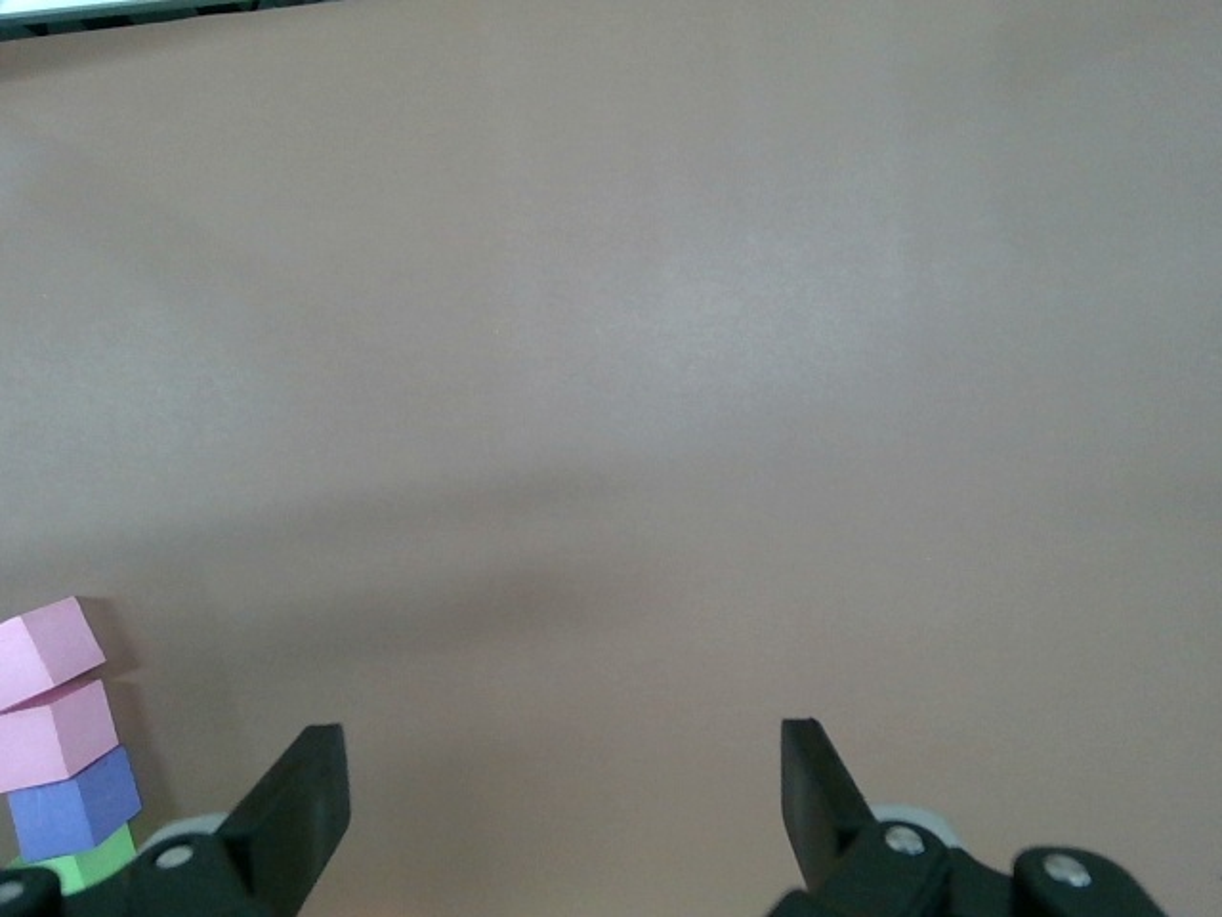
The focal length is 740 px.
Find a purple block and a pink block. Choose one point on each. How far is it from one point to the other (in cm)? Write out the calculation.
Purple block: pixel (65, 816), depth ≈ 58.7 cm
Pink block: pixel (62, 730), depth ≈ 58.8 cm
Gap in the image plane ≈ 6.8 cm
Depth gap = 58.8 - 58.7 = 0.1 cm
Distance = √(gap in the image plane² + depth gap²) = √(6.8² + 0.1²) = 6.8 cm
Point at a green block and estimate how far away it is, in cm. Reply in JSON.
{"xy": [79, 870], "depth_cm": 59.1}
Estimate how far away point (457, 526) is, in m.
0.622
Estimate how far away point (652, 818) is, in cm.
64.6
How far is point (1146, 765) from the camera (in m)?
0.633
